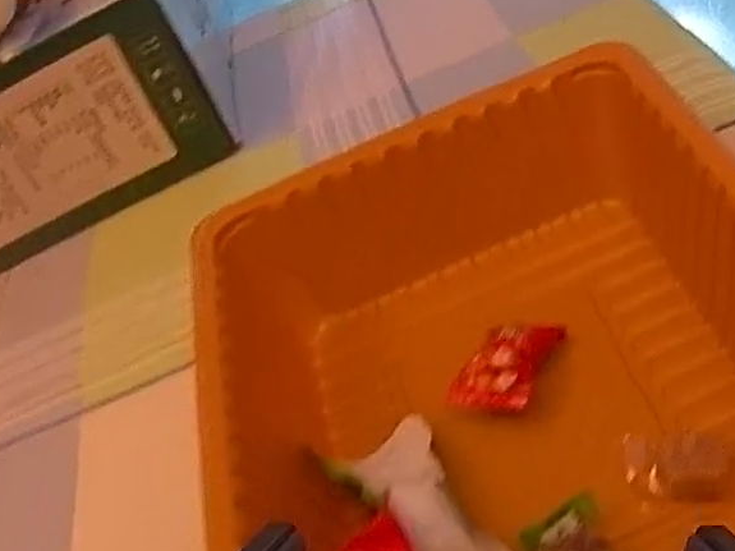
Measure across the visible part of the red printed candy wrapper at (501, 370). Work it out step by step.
Actual span ≈ 3.7 cm
Edge pixels: (480, 410), (526, 326)
Span in the image = √((526 − 480)² + (410 − 326)²) = 96 px
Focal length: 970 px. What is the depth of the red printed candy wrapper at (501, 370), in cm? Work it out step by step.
Distance from the camera = focal length × actual span ÷ span in the image = 970 × 3.7 ÷ 96 = 37.4 cm
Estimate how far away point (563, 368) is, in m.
0.381
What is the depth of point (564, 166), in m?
0.433
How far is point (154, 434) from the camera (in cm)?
43.0
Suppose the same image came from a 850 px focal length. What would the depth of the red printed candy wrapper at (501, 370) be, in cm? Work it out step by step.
Distance from the camera = focal length × actual span ÷ span in the image = 850 × 3.7 ÷ 96 = 32.8 cm
